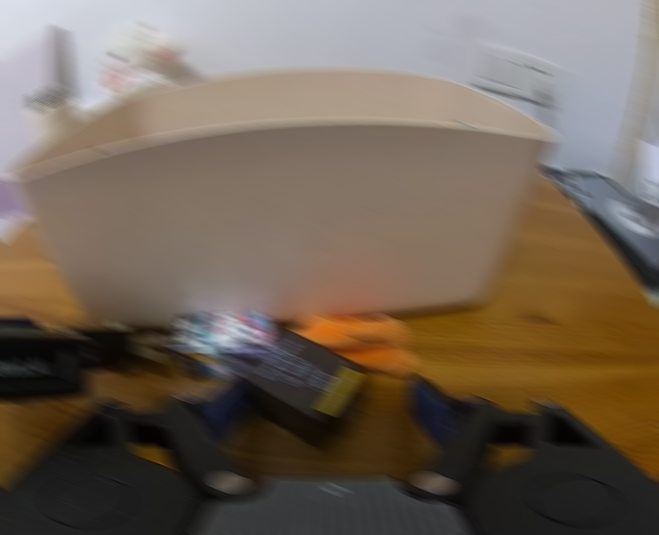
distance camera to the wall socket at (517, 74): 48.7cm
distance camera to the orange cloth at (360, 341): 14.7cm
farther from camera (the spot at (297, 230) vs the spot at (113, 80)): the spot at (113, 80)
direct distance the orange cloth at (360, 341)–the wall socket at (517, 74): 60.6cm
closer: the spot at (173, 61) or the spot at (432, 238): the spot at (432, 238)
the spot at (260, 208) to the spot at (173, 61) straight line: 57.3cm
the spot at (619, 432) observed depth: 13.1cm
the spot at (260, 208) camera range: 13.4cm
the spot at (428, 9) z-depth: 44.0cm
